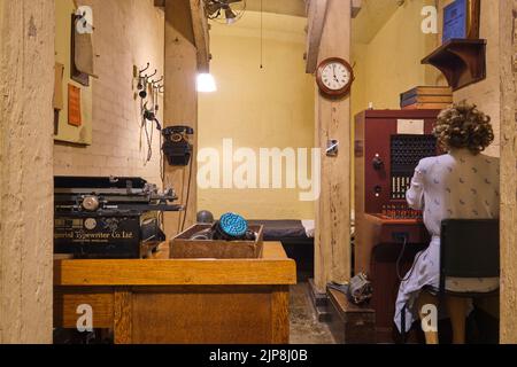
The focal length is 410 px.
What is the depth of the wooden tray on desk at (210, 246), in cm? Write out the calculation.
Edges: (169, 241), (262, 241)
Real size parallel to the image plane ≈ 35.6 cm
Apparent size = 262 - 169 = 93 px
Distance = focal length · real size / apparent size = 410 · 35.6 / 93 = 156.9 cm
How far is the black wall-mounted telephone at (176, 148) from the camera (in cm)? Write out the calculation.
Edges: (177, 125), (177, 166)
Real size parallel to the image plane ≈ 29.8 cm
Apparent size = 166 - 125 = 41 px
Distance = focal length · real size / apparent size = 410 · 29.8 / 41 = 298.0 cm
